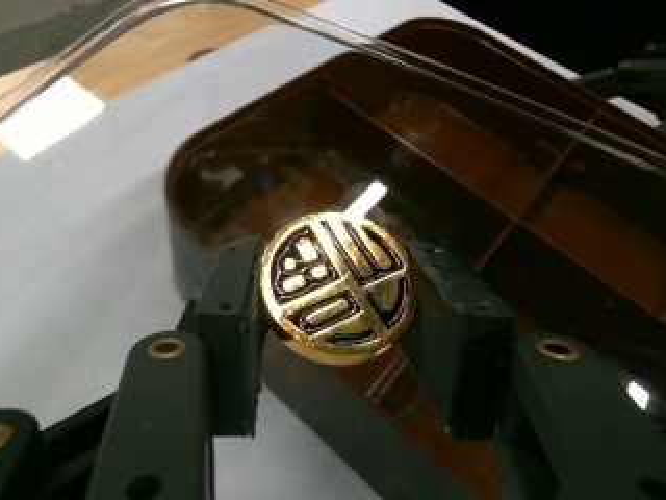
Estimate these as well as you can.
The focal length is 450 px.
### Camera-to-point (540, 365) range, in cm? Number only.
6.7

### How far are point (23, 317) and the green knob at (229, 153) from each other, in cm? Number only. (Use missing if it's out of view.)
missing

### How far is point (46, 223) from me, looking through this camera, in cm? Number only.
22.4

